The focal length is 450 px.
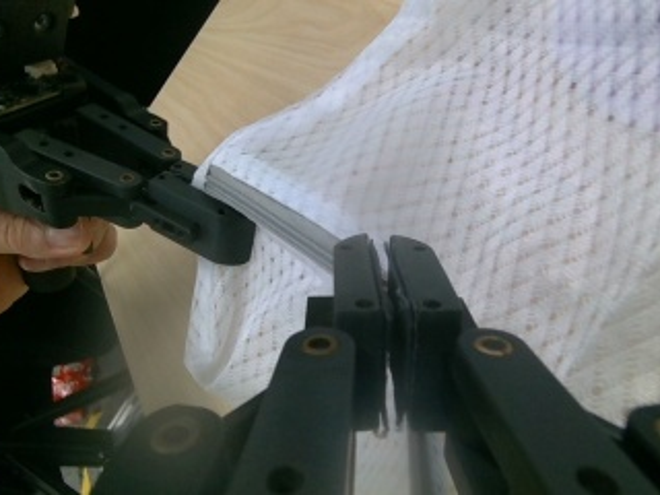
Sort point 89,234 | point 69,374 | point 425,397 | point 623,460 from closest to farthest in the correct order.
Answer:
point 623,460 < point 425,397 < point 89,234 < point 69,374

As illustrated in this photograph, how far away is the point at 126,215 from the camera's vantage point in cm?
15.5

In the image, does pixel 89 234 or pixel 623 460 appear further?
pixel 89 234

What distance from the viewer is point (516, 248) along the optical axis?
14.0cm

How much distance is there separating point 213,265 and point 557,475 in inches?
5.38

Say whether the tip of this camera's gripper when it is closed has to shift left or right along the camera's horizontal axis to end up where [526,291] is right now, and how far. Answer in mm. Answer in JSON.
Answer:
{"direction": "right", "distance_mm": 49}

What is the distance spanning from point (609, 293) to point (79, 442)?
1599 millimetres

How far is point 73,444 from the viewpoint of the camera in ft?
4.403

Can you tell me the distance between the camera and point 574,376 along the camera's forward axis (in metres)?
0.120

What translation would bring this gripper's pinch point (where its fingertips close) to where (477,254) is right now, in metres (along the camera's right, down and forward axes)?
(0.038, -0.004, 0.035)

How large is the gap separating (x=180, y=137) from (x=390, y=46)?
22.5cm

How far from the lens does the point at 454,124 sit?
0.553 ft

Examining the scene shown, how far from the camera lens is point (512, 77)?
0.161 meters

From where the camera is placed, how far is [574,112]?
144 millimetres

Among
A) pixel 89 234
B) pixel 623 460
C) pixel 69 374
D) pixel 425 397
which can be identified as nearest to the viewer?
pixel 623 460

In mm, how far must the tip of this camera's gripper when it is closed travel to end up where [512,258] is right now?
54

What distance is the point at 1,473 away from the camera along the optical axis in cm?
121.3

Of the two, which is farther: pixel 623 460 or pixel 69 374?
pixel 69 374

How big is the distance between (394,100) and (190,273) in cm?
16.4

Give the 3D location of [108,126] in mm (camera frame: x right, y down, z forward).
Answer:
(-83, -45, 169)

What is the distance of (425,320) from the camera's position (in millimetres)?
71

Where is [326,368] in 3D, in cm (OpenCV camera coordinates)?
(0.0, 1.7, 6.3)

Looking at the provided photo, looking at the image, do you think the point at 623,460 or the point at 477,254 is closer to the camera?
the point at 623,460

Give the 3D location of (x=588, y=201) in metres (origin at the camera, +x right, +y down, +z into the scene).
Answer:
(0.078, -0.014, 0.132)

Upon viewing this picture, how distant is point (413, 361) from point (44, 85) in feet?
0.554

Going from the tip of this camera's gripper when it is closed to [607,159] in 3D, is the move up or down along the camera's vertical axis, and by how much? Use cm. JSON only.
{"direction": "up", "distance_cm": 3.3}
